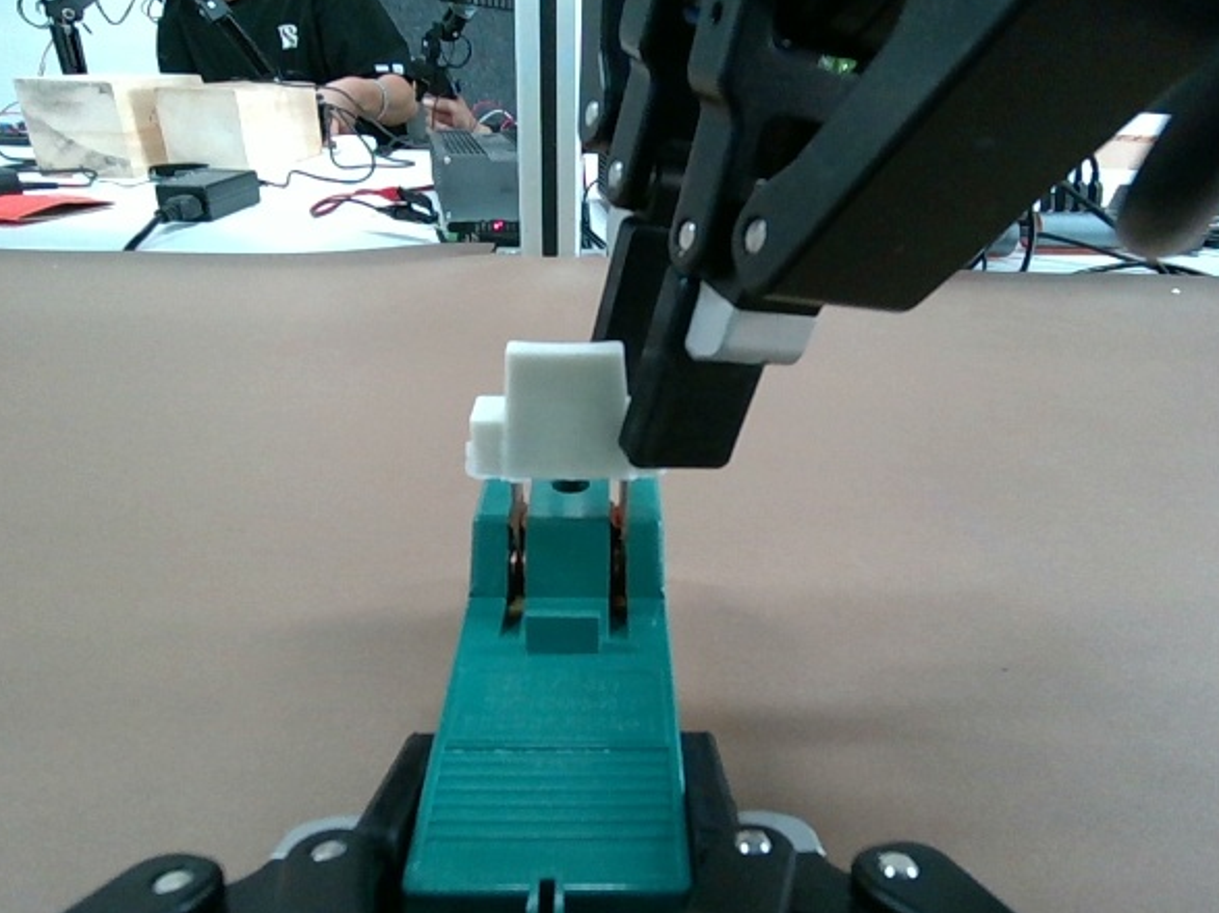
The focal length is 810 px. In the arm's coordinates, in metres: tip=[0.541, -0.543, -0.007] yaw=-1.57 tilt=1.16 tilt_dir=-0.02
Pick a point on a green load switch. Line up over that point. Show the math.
Green load switch: at (551, 768)
Spot straight below the gripper: (562, 777)
Error right in the image ≈ -0.001 m
Error up in the image ≈ -0.024 m
Image right, in the arm's axes = (cos(yaw), sin(yaw)) = (cos(-1.57), sin(-1.57)) = (0.001, -1.000)
Image up, in the arm's axes = (-sin(yaw), cos(yaw)) = (1.000, 0.001)
Move = error right · image right + error up · image up = -0.001 · (0.001, -1.000) + (-0.024) · (1.000, 0.001) = (-0.024, 0.001) m
Goal = tip + move = (0.541, -0.543) + (-0.024, 0.001) = (0.517, -0.542) m
Length of the move = √((-0.024)² + 0.001²) = 0.024 m
Lined up before moving (within 0.02 m)? 0.024 ≥ 0.02, so no
